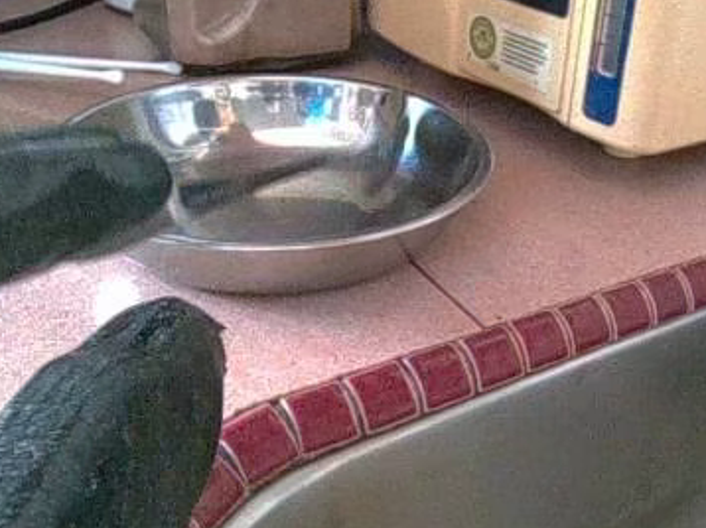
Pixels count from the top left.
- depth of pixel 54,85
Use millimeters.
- 454mm
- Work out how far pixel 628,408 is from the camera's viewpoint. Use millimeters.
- 282mm
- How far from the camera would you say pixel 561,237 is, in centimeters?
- 30.7cm
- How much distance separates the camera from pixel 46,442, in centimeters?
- 6.7cm
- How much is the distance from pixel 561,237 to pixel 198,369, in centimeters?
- 23.8cm
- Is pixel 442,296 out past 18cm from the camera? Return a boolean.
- true
